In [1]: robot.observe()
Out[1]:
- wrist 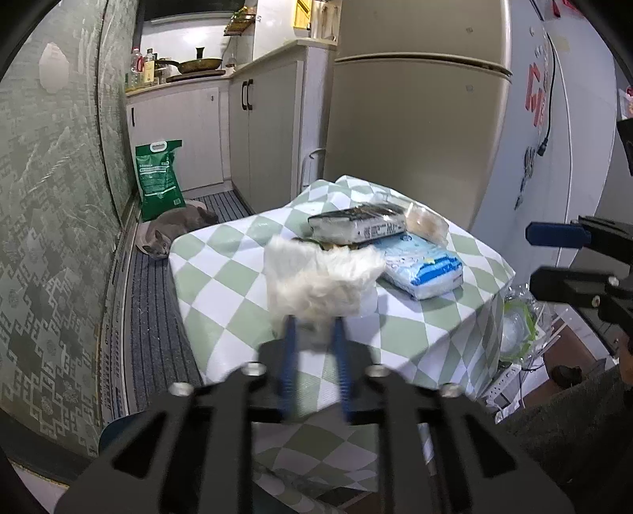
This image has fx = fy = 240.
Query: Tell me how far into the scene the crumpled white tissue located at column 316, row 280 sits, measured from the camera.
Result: That's 117 millimeters.
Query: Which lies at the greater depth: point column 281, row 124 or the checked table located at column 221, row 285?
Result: Point column 281, row 124 is the farther one.
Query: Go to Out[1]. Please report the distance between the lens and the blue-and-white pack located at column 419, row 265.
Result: About 153 millimeters from the camera.
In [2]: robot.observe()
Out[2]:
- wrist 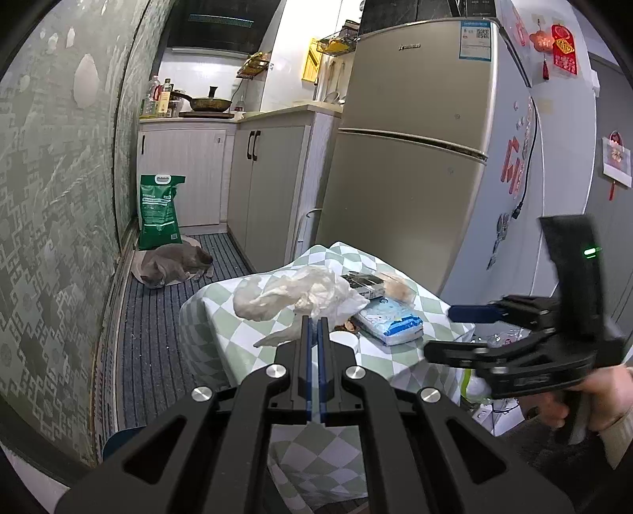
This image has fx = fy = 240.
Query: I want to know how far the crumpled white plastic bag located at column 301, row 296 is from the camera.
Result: Depth: 134 millimeters.
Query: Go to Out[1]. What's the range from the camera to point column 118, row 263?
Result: 663 millimeters or so.
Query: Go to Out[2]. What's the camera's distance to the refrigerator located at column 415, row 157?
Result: I'd estimate 393 millimeters.
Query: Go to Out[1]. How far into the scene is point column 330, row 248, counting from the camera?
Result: Roughly 178 millimeters.
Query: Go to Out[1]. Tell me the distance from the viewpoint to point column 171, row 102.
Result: It's about 914 millimeters away.
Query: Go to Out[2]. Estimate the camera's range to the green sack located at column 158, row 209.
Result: It's roughly 1110 millimeters from the lens.
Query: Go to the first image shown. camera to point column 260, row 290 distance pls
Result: 163 millimeters.
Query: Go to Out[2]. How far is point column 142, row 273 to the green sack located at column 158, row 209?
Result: Looks like 387 millimeters.
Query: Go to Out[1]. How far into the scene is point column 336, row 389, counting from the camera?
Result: 102 millimeters from the camera.
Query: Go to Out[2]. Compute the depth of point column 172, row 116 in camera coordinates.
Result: Roughly 1055 millimeters from the viewpoint.
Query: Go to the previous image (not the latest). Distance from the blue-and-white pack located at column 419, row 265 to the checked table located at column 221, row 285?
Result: Estimated: 135 millimeters.
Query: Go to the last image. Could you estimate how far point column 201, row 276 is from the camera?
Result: The camera is 1026 millimeters from point column 201, row 276.
